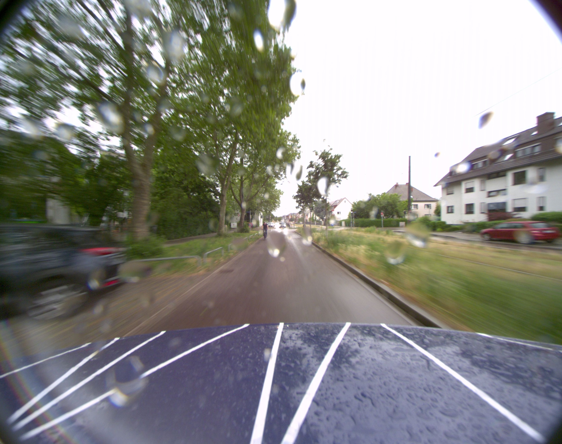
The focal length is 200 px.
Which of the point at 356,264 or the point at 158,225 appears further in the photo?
the point at 158,225

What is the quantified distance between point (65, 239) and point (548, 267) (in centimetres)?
1353

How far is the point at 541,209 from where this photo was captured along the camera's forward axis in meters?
18.8

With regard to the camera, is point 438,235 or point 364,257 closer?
point 364,257

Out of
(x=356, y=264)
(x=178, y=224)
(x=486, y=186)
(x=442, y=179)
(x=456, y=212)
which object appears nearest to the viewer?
(x=356, y=264)

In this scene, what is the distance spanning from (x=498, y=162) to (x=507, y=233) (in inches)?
619

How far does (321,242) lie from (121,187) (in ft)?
40.2

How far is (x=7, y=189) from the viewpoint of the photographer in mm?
6551

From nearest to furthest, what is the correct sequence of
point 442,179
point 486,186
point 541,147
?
point 541,147, point 486,186, point 442,179

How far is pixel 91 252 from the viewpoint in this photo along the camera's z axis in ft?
11.2

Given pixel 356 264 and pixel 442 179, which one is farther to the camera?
pixel 442 179

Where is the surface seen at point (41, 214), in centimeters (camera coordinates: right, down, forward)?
(-940, -38, 771)

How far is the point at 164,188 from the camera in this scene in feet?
79.0

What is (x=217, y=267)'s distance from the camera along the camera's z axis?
7286 mm

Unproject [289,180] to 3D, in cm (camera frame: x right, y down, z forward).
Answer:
(102, -649, 2900)

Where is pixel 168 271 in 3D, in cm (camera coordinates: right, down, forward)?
(-381, 159, 660)

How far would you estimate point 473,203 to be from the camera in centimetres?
2477

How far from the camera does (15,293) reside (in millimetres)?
2847

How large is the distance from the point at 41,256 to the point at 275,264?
6.15 m

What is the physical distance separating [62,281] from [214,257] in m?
6.20

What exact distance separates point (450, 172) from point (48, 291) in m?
39.7

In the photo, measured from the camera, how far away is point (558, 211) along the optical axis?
700 inches

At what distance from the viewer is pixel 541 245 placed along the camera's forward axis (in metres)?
12.9
